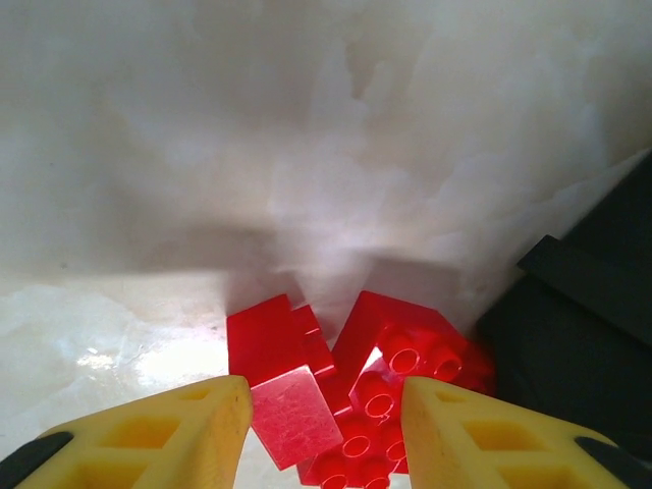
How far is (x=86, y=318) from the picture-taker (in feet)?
0.349

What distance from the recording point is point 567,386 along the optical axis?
0.105 m

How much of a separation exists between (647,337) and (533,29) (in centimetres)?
8.3

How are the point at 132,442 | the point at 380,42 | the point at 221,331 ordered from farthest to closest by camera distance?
the point at 221,331, the point at 380,42, the point at 132,442

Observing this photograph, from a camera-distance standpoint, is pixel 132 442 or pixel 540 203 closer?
pixel 132 442

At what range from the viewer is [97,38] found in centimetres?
8.3

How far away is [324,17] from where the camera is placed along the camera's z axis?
0.092m

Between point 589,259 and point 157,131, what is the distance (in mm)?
121

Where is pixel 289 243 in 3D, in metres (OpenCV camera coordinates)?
(-0.008, -0.001, 0.113)

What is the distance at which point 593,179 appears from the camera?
132mm

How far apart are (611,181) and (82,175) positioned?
0.160 metres

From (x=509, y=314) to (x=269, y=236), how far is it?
8.5 centimetres

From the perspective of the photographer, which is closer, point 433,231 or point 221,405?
point 221,405

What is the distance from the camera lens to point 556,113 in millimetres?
119

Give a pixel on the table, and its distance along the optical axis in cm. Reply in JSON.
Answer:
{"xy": [306, 153], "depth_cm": 10.4}

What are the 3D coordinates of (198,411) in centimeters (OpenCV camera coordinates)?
(-2.2, 2.9, 7.2)

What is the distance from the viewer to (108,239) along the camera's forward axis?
0.100m

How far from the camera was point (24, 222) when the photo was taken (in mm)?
93
